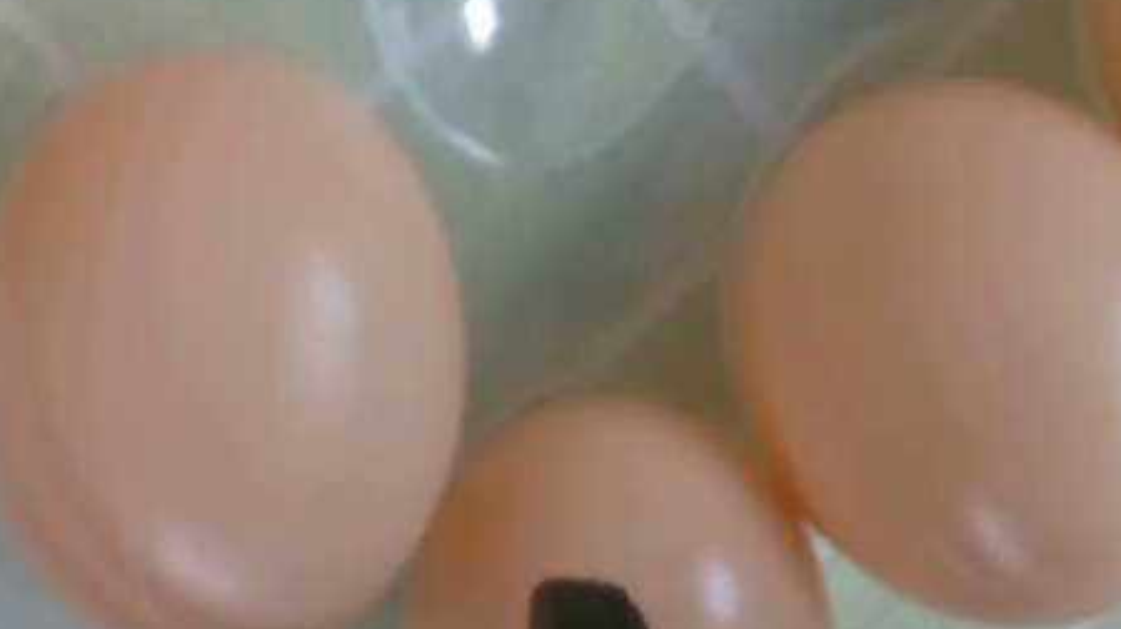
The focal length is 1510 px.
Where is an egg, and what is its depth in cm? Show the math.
Location: (959, 305)
Edge pixels: (957, 81), (957, 612)
Span in the image = 612 - 81 = 531 px
Real span ≈ 4.5 cm
Distance = focal length × real span / span in the image = 1510 × 4.5 / 531 = 12.8 cm
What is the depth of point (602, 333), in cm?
15.2
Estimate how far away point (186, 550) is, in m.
0.113
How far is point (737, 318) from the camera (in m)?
0.138
